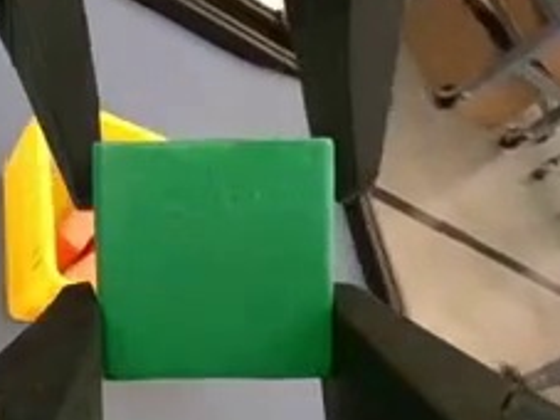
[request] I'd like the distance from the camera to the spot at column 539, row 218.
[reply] 155.2 in
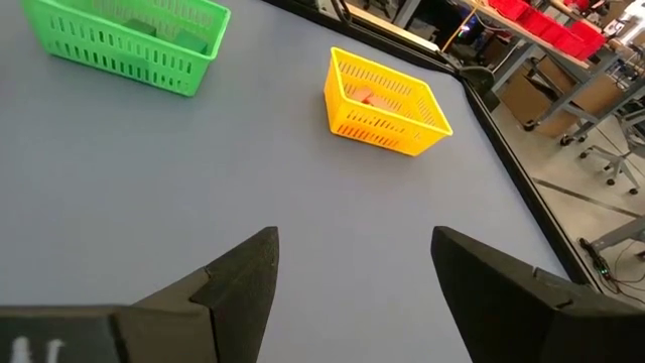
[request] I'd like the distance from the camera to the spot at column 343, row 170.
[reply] 13.7 in
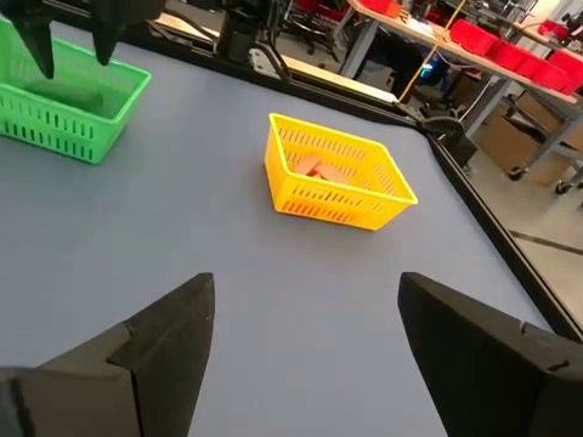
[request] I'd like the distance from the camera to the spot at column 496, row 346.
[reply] 2.7 in
